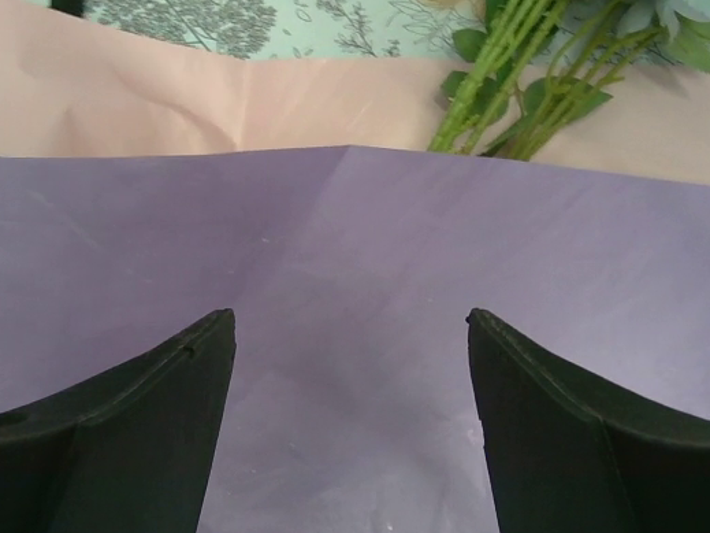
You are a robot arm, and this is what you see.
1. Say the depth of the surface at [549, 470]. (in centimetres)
8.9cm
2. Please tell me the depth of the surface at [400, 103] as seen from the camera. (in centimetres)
29.1cm
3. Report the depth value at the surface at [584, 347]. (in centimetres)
26.2cm
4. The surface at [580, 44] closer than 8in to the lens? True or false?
false
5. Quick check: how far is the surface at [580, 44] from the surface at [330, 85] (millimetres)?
138mm
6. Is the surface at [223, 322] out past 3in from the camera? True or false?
true
